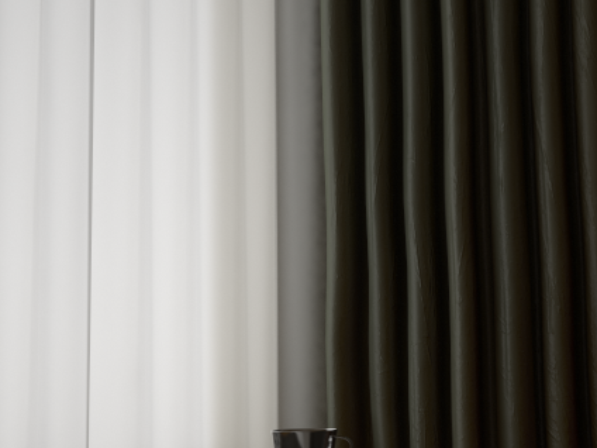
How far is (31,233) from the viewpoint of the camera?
2631 mm

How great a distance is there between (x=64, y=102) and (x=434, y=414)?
3.40ft

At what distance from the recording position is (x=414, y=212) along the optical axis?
2703 millimetres

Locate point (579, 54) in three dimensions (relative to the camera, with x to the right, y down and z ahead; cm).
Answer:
(60, -37, 264)

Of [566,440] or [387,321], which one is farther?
[387,321]

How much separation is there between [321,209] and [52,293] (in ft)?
2.15

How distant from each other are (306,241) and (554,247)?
0.59m

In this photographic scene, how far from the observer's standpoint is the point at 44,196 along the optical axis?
2.62m

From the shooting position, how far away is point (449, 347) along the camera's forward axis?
2.71 meters

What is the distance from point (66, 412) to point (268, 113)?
0.82 metres

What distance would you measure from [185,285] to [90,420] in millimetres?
349

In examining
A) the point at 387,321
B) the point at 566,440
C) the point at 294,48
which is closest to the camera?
the point at 566,440

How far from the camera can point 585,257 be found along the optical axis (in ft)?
8.54

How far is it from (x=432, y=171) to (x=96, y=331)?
81 centimetres

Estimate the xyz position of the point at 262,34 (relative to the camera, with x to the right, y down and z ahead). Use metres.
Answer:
(-0.08, -0.44, 2.92)

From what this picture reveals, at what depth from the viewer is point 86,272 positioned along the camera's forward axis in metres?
2.65

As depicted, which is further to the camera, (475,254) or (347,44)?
(347,44)

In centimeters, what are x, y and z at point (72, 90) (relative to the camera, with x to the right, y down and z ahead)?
(-48, -29, 270)

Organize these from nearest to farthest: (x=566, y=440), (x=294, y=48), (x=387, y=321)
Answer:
1. (x=566, y=440)
2. (x=387, y=321)
3. (x=294, y=48)

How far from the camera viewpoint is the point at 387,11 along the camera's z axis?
2813 mm

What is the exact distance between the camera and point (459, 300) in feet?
8.62

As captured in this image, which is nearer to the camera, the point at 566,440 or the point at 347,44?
the point at 566,440

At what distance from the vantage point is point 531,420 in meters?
2.57
